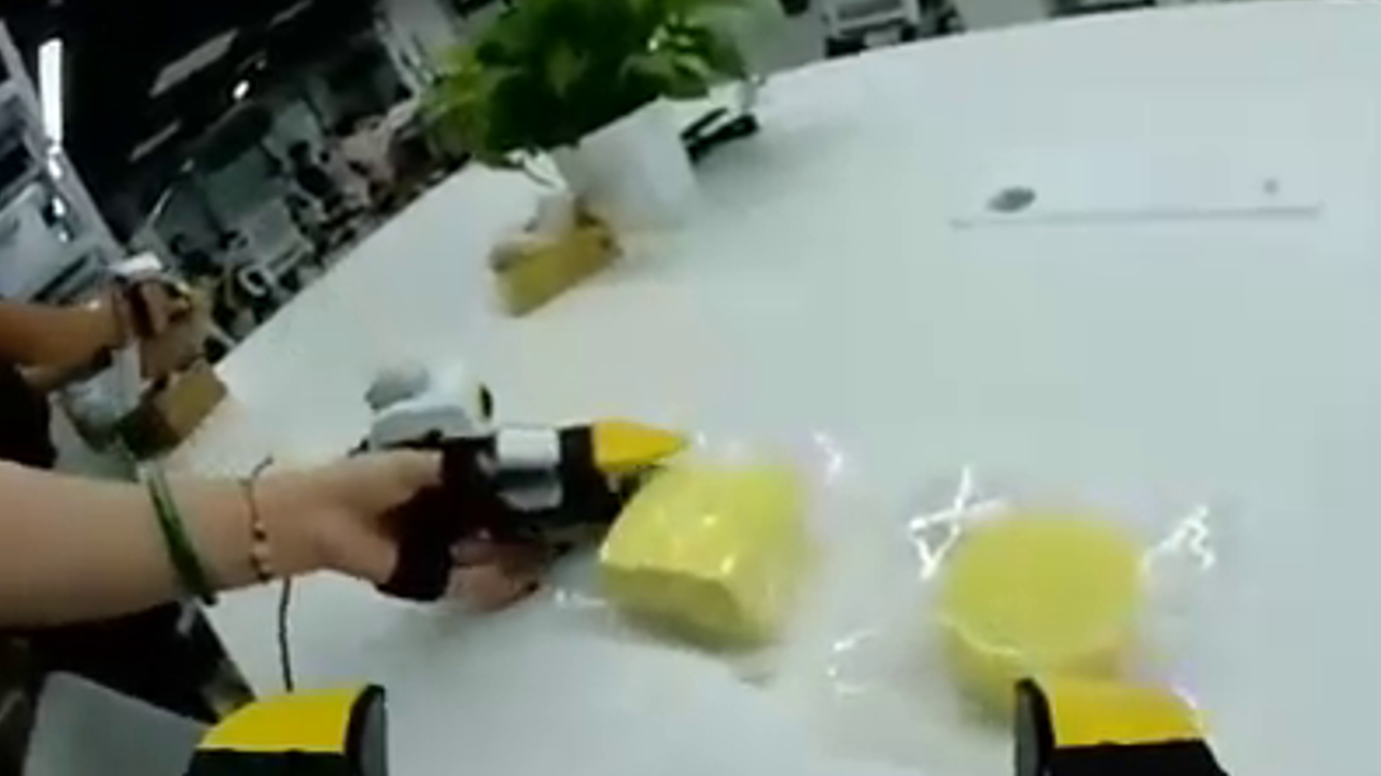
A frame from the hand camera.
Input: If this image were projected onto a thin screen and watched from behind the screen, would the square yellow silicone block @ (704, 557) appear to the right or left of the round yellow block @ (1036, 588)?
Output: Right
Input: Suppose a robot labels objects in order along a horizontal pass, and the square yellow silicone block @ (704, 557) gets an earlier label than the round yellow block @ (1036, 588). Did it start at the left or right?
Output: Left
